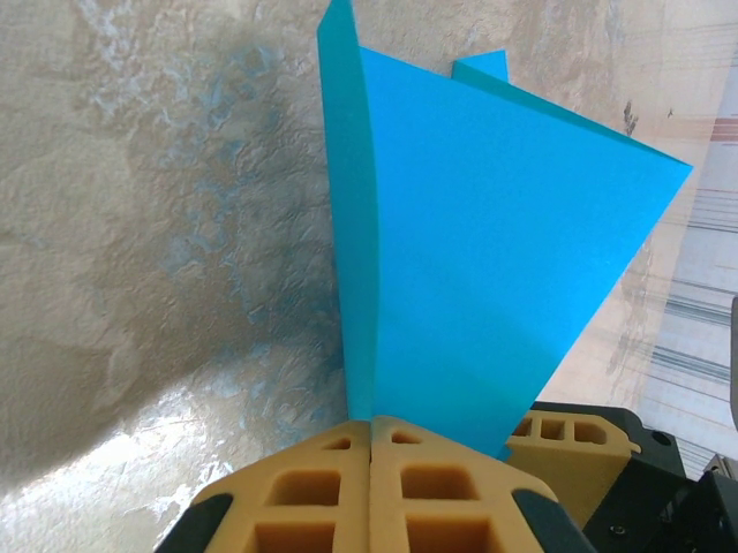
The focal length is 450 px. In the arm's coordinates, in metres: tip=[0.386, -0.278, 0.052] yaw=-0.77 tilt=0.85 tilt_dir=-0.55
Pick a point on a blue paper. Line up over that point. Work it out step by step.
Blue paper: at (492, 212)
Spot straight below the gripper: (273, 383)
Gap right in the picture: about 0.038 m
Gap up in the picture: about 0.043 m
Picture right, in the arm's axes = (cos(yaw), sin(yaw)) = (cos(-0.77), sin(-0.77)) = (0.718, -0.696)
Picture up, in the arm's axes = (-sin(yaw), cos(yaw)) = (0.696, 0.718)
Move = gap right * picture right + gap up * picture up = 0.038 * (0.718, -0.696) + 0.043 * (0.696, 0.718) = (0.057, 0.004) m
Goal = tip + move = (0.386, -0.278) + (0.057, 0.004) = (0.443, -0.274) m
Length of the move = sqrt(0.057^2 + 0.004^2) = 0.057 m
Lined up before the move (within 0.02 m)? 0.057 >= 0.02, so no
